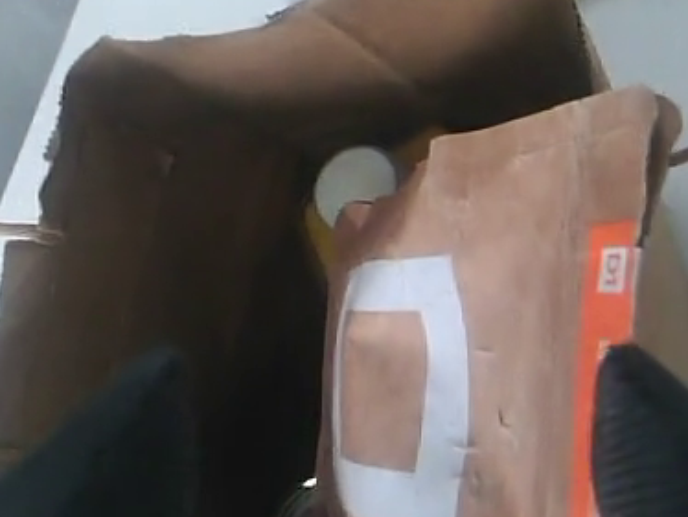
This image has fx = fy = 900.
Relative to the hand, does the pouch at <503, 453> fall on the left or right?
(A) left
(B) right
(B) right
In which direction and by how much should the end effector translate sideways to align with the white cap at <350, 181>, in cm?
1.4 cm to the left.
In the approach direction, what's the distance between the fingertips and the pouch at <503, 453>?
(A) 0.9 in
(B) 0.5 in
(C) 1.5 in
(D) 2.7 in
(D) 2.7 in
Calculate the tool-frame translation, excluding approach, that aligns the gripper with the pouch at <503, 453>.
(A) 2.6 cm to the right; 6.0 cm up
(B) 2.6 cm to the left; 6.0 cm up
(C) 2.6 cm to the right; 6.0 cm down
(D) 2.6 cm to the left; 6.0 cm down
(C) 2.6 cm to the right; 6.0 cm down
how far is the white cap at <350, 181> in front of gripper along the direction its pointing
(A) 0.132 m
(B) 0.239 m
(B) 0.239 m
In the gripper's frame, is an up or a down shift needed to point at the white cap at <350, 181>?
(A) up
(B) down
(B) down
